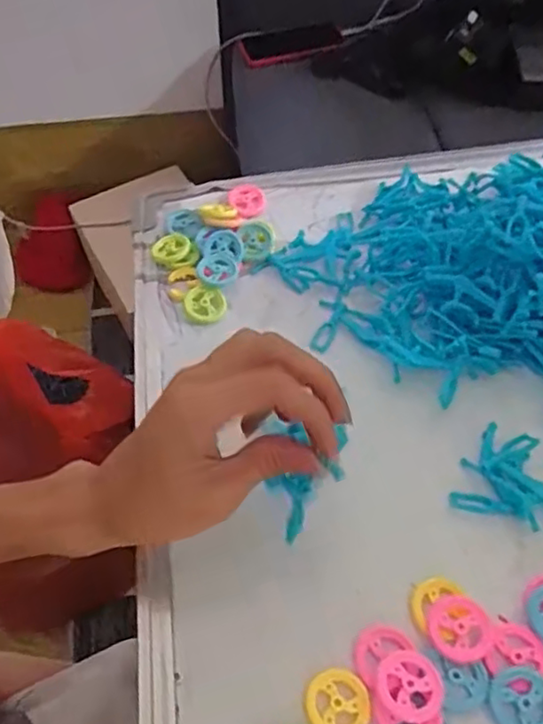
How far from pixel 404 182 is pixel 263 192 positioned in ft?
0.362

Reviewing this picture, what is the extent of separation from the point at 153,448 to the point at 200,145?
1.074 metres

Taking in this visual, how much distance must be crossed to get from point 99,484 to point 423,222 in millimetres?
299

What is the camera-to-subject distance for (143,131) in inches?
47.09

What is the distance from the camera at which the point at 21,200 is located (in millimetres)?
1264

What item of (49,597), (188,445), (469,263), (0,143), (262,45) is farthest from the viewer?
(0,143)

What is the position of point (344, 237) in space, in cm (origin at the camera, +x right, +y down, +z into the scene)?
(5.3, -9.4, 48.4)

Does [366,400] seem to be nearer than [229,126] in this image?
Yes

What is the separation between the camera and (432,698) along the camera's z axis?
0.957ft

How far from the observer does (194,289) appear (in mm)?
449

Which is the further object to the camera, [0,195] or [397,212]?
[0,195]

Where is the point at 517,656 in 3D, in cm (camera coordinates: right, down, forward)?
(11.4, 13.8, 31.2)

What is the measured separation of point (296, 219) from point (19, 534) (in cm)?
31.5

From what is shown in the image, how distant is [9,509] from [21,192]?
1094mm

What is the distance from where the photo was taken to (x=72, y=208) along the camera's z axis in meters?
1.174

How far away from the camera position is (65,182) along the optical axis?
48.41 inches

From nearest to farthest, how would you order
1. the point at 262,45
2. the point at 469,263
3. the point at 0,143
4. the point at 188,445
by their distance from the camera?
the point at 188,445 < the point at 469,263 < the point at 262,45 < the point at 0,143

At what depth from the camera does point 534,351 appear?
404mm

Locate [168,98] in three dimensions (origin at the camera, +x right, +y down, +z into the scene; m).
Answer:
(-0.189, -0.478, 1.144)

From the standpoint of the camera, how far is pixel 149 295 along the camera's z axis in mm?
460

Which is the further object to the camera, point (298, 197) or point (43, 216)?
point (43, 216)

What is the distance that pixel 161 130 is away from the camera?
1.189m

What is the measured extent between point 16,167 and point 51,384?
1.704 ft
